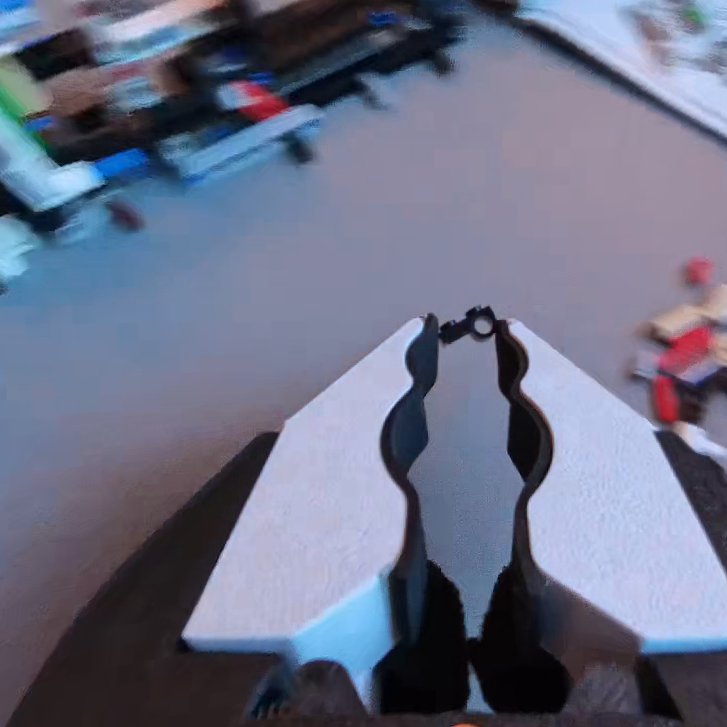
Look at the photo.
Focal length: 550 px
distance camera to the spot at (692, 550): 65 millimeters.
depth to the spot at (472, 230): 204 millimeters.
the spot at (226, 697)-to-spot at (586, 221) depth gap: 137 millimeters.
the spot at (602, 446) / the spot at (226, 697) distance: 62 millimeters.
